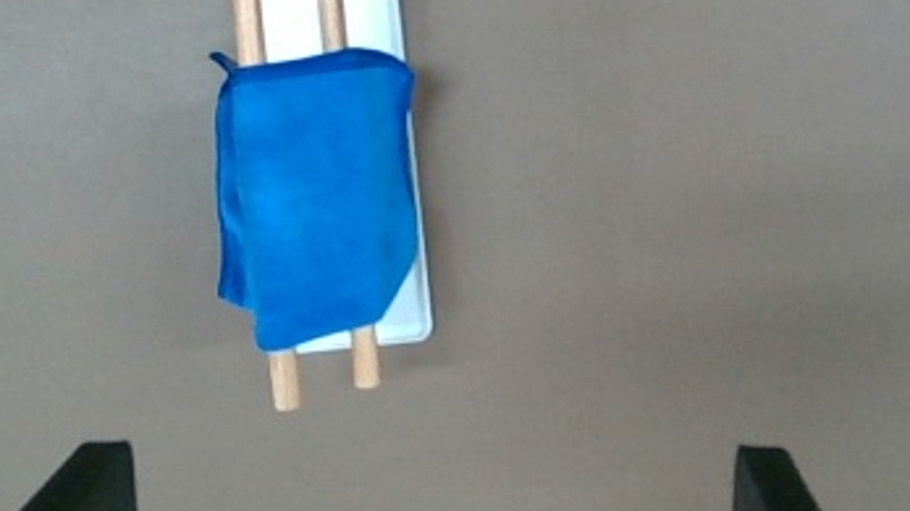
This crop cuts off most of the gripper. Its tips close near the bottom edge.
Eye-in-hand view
The straight-line distance between the gripper tips and the towel near (313, 197) is 39.5 cm.
